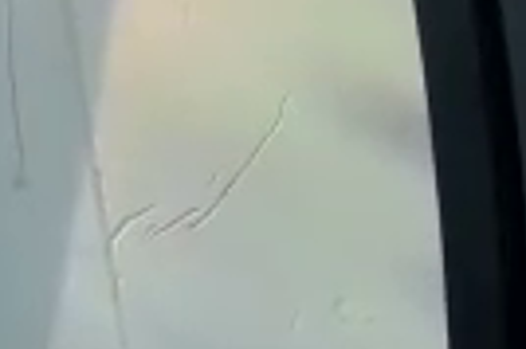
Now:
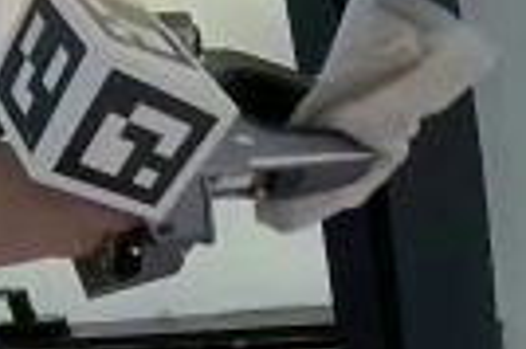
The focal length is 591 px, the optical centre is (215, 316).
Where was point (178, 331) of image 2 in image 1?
out of view
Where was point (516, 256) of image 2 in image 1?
out of view
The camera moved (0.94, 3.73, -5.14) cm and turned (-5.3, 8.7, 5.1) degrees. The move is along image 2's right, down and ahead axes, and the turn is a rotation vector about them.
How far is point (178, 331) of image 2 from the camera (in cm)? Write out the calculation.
In image 1: out of view, so can't triangulate
Depth by eye ≈ 56.9 cm
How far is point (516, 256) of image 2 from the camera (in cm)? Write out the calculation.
In image 1: out of view, so can't triangulate
Depth by eye ≈ 38.8 cm
